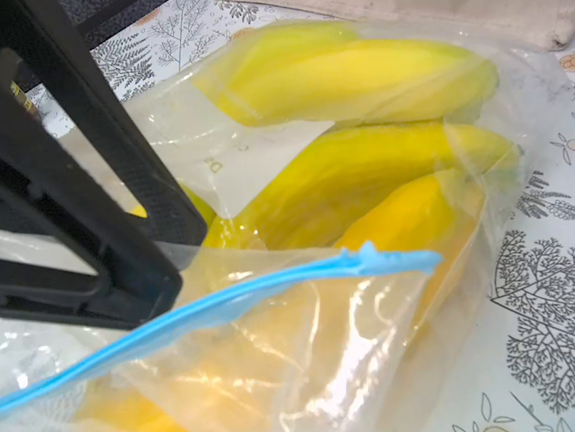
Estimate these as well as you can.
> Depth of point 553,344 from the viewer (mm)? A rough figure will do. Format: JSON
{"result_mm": 194}
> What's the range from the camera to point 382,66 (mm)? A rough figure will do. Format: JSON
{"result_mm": 208}
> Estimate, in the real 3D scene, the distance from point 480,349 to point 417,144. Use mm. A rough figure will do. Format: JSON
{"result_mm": 89}
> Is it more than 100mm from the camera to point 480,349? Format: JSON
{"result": true}
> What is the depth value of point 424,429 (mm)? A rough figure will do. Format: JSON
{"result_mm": 187}
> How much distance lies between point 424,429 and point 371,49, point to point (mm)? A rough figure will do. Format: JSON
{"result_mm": 158}
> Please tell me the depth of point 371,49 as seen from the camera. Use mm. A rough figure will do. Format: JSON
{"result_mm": 211}
